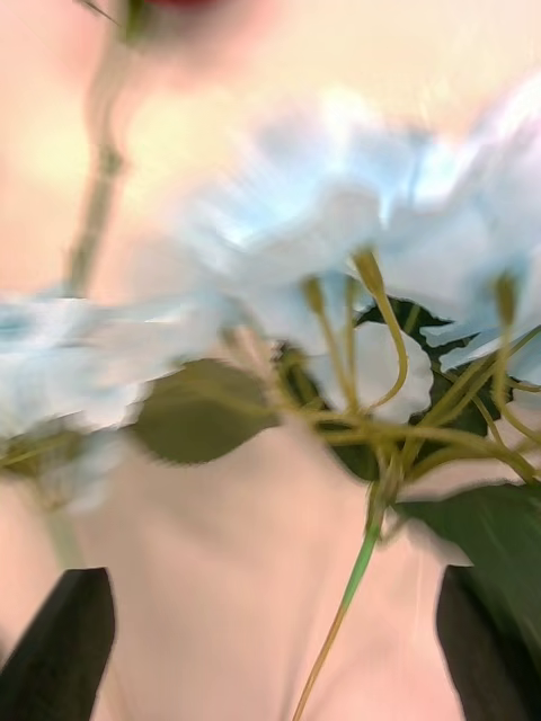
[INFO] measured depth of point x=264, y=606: 8 in
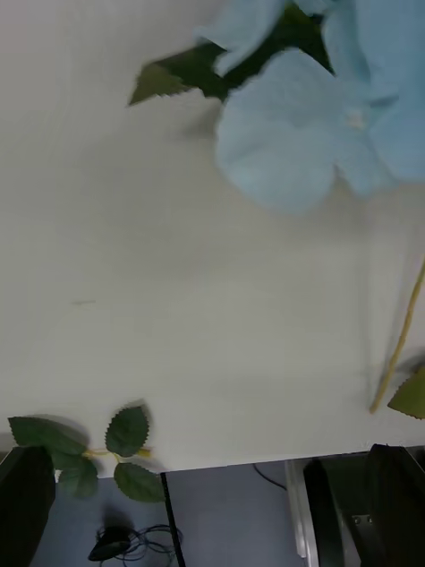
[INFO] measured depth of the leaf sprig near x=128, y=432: 10 in
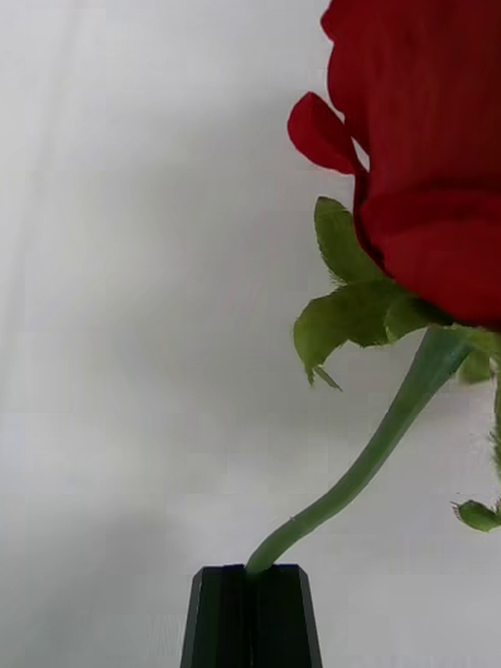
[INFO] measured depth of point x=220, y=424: 5 in
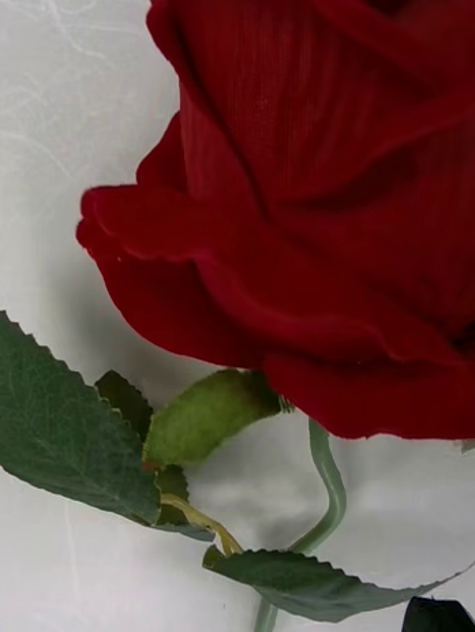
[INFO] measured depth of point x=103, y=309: 6 in
